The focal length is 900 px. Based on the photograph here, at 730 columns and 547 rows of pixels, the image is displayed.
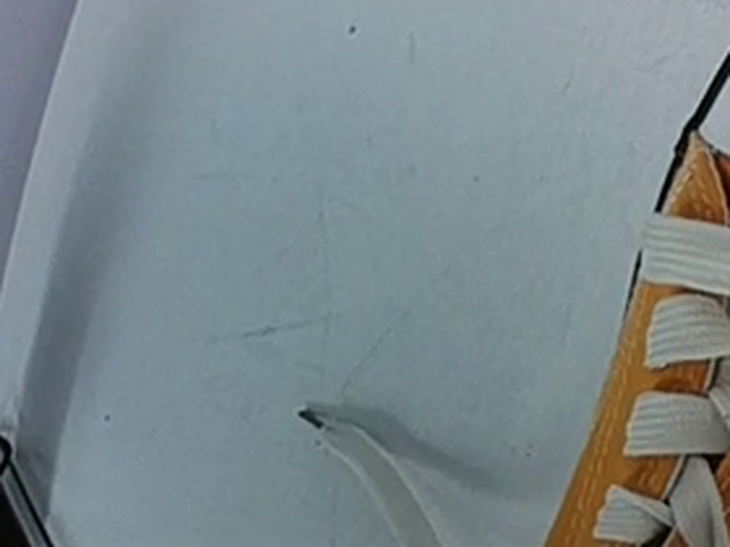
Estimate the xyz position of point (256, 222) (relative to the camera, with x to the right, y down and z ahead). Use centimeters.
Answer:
(-4.4, -2.1, 36.2)

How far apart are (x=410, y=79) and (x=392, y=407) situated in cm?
10.9

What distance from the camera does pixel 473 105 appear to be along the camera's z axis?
0.894ft

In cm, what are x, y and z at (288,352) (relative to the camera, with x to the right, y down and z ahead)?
(-2.9, 2.9, 33.2)

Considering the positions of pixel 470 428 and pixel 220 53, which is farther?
pixel 220 53

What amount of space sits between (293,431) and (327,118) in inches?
4.58

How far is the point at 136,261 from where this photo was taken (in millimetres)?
448

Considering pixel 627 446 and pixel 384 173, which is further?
pixel 384 173

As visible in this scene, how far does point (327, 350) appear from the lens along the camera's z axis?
314 mm

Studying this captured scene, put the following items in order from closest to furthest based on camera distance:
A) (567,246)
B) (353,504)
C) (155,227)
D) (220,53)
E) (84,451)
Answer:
1. (567,246)
2. (353,504)
3. (220,53)
4. (155,227)
5. (84,451)

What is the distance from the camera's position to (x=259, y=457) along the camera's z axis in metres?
0.340

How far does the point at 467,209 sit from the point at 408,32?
7.4cm

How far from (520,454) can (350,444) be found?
74 mm

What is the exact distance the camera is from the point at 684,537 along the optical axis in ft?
0.453

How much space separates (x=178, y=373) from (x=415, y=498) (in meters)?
0.164

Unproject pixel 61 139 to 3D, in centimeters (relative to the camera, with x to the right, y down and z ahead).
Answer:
(-20.2, -9.1, 57.5)

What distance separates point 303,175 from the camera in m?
0.340

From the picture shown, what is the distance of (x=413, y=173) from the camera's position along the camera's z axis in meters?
0.290

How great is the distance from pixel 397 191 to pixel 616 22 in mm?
95

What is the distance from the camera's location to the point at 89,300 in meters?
0.494

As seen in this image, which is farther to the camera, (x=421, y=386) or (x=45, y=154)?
(x=45, y=154)

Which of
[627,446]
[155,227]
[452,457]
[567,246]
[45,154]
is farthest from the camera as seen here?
[45,154]

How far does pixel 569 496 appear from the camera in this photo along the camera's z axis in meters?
0.176
